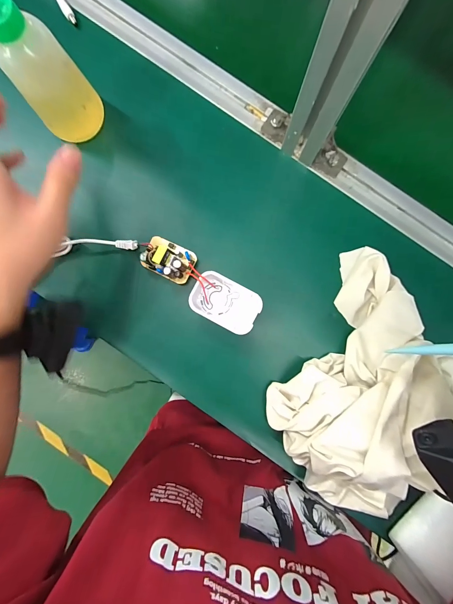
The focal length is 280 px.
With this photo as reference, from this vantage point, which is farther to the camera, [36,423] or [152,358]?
[36,423]

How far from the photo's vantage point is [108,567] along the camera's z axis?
0.204 m

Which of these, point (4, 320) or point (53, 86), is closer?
point (4, 320)

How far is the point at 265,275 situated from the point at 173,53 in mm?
293

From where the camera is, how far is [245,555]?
9.38 inches

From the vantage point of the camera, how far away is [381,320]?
289mm

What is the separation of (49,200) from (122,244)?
3.73 inches

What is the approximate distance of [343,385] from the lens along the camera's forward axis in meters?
0.280

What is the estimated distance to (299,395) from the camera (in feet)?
0.942

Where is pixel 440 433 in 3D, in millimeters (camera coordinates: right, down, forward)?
(148, 91, 191)

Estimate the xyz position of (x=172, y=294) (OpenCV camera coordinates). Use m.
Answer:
(-0.065, -0.009, 0.331)

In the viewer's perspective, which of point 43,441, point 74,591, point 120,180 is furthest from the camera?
point 43,441

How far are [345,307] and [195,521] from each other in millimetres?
266

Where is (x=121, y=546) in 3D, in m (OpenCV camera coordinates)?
(-0.084, 0.196, 0.221)

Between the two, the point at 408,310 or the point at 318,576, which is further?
the point at 408,310

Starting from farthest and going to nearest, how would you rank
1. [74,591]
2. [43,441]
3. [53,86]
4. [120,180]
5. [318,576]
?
[43,441], [120,180], [53,86], [318,576], [74,591]

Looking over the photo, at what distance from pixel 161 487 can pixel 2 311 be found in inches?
9.17

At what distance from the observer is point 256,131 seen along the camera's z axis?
0.323 metres

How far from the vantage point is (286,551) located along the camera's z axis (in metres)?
0.246

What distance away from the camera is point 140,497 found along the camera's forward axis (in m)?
0.274

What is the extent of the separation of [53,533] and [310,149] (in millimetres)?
438

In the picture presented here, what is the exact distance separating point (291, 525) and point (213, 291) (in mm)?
253

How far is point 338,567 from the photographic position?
0.236 metres
